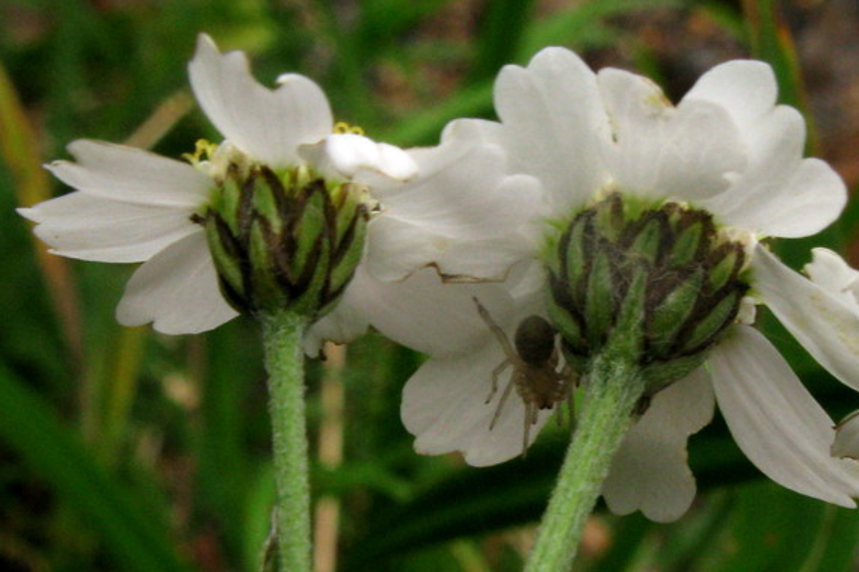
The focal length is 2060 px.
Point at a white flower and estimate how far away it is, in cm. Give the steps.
Location: (278, 144)
Edges: (24, 212), (532, 184)
Apparent span = √((532 − 24)² + (212 − 184)²) = 509 px
Real span ≈ 1.9 cm
Depth = focal length × real span ÷ apparent span = 2060 × 1.9 ÷ 509 = 7.7 cm
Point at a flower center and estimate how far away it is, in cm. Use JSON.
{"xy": [645, 286], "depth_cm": 7.4}
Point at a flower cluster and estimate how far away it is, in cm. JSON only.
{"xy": [640, 290], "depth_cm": 7.4}
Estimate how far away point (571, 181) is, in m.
0.075
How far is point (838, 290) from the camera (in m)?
0.073
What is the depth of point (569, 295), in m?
0.075
